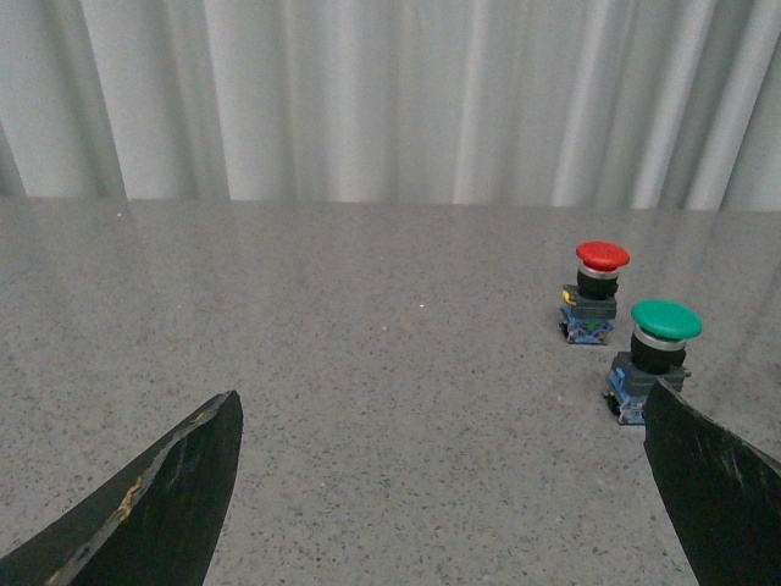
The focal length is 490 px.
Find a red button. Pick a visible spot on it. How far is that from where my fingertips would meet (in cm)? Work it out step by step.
Where the fingertips would meet: pixel (432, 402), depth ≈ 10.2 cm
Red button: pixel (603, 256), depth ≈ 35.5 cm
Forward = object depth − fingertip depth = 35.5 − 10.2 = 25.3 cm
Right of the fingertips ≈ 14.7 cm
Down from the fingertips ≈ -5.3 cm
Straight-line distance = √(forward² + right² + down²) = √(25.3² + 14.7² + (-5.3)²) = 29.7 cm
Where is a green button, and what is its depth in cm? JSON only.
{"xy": [668, 320], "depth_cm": 27.8}
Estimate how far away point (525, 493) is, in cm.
26.1
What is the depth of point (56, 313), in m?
0.42
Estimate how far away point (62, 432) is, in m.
0.30
